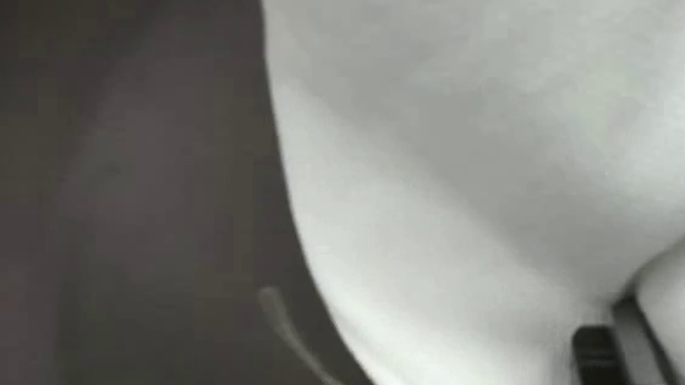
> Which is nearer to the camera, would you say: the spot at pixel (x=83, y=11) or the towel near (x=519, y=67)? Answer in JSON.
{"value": "towel near (x=519, y=67)"}
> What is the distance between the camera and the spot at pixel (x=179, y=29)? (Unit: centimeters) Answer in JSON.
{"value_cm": 20.9}
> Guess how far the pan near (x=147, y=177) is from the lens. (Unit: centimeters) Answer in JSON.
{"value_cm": 21.8}
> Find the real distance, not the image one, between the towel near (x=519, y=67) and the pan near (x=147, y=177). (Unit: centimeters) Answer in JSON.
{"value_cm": 10.7}
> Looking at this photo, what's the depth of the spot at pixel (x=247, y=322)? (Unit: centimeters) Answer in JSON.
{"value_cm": 22.2}
